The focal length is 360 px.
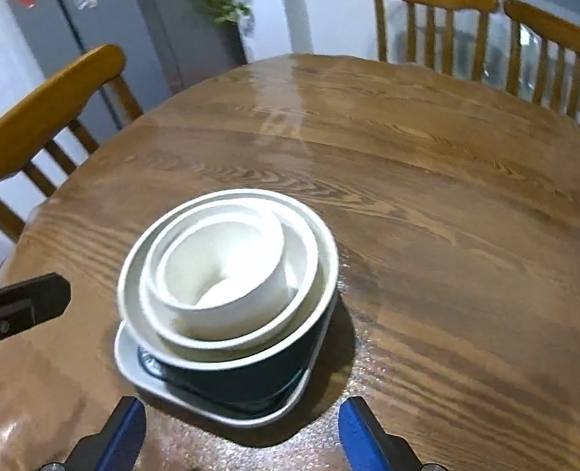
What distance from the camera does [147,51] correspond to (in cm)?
108.0

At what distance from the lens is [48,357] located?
0.259 meters

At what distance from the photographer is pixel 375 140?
1.391 feet

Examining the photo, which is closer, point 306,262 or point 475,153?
point 306,262

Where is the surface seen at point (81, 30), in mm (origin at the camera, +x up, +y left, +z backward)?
(881, 768, -1080)

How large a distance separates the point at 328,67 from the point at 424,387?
1.870 feet

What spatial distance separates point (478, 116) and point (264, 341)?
476mm

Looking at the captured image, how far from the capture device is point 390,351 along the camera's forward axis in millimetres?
240

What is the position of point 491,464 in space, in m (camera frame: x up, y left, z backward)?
(-0.140, -0.143, -0.174)

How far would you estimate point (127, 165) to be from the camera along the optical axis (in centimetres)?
45.8

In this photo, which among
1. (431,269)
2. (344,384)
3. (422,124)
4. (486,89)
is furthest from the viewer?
(486,89)

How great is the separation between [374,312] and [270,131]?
0.291 meters

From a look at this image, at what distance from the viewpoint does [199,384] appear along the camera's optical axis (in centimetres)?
21.4

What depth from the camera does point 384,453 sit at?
8.2cm

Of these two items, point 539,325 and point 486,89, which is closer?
point 539,325

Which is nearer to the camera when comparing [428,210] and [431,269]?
[431,269]

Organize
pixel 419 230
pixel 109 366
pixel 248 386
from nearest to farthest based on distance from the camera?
pixel 248 386, pixel 109 366, pixel 419 230

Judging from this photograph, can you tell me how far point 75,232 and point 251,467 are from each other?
1.105 feet

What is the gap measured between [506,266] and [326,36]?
1.430 meters

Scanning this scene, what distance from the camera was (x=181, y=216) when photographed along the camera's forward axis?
24.2cm

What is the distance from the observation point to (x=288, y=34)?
1299mm

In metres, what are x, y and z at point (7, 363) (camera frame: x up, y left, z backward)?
(-0.116, 0.282, -0.257)

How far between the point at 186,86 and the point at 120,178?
3.222 feet
